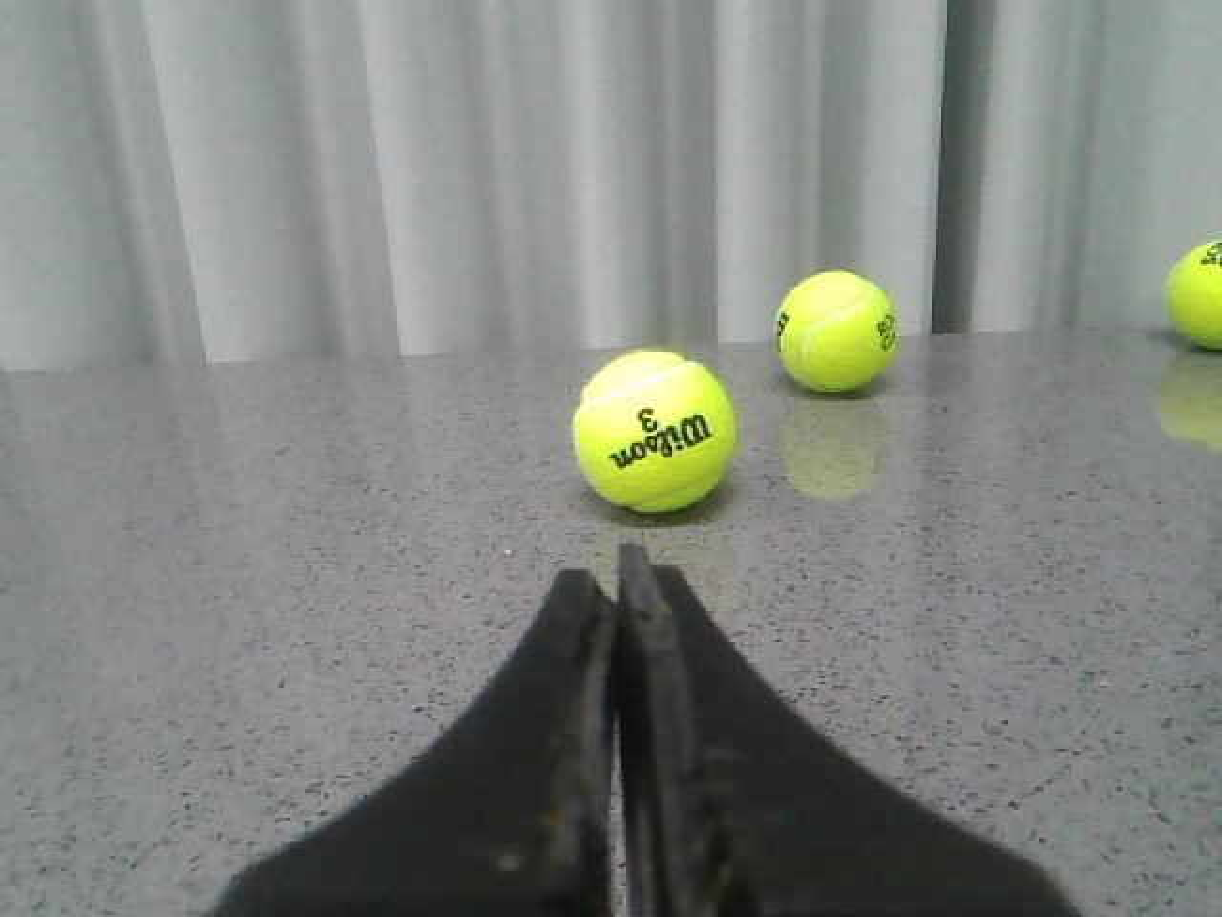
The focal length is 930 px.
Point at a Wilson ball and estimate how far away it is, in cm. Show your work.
Location: (653, 430)
Edges: (573, 431), (736, 431)
Apparent size = 736 - 573 = 163 px
Actual size ≈ 6.6 cm
Distance from the camera = focal length × actual size / apparent size = 930 × 6.6 / 163 = 37.7 cm
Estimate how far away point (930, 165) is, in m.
0.622
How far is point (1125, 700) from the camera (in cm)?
26.2
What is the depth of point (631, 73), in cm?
61.8
